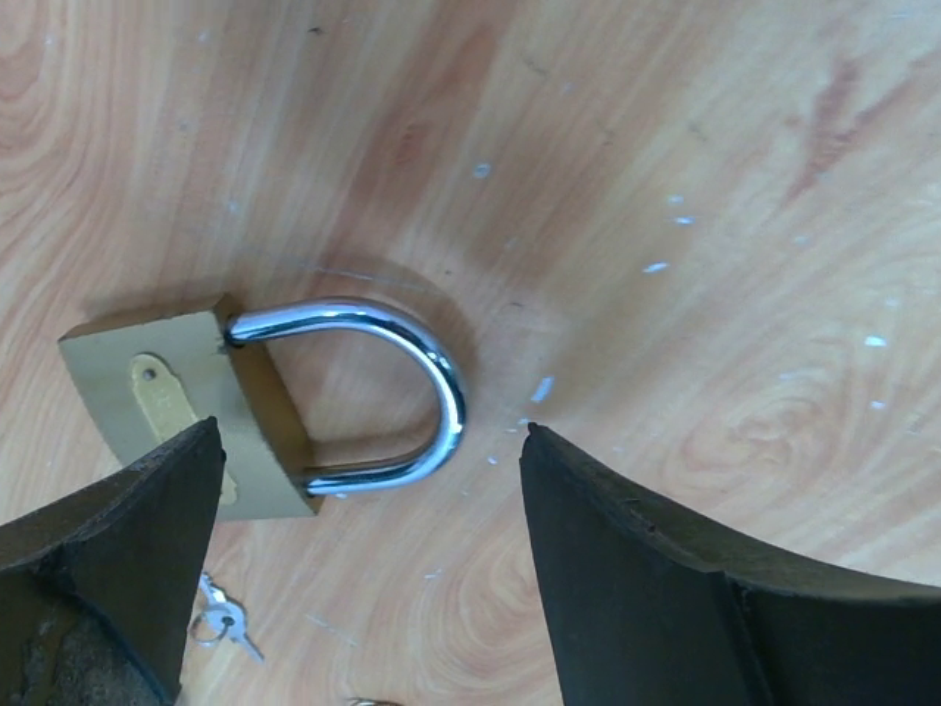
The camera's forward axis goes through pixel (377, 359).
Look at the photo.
(1) Measured from the gripper fingertips, where does the padlock sit? Use cm and the camera axes x right, y up, z backward, and give x, y, z.
Solution: [-5.0, 1.5, -0.8]
(2) Starting at the gripper's fingertips, how far do you go along each camera axis (x right, y up, z backward) to get to the glossy steel shackle? Answer in cm as x, y, z.
Solution: [-1.1, 2.7, 0.4]
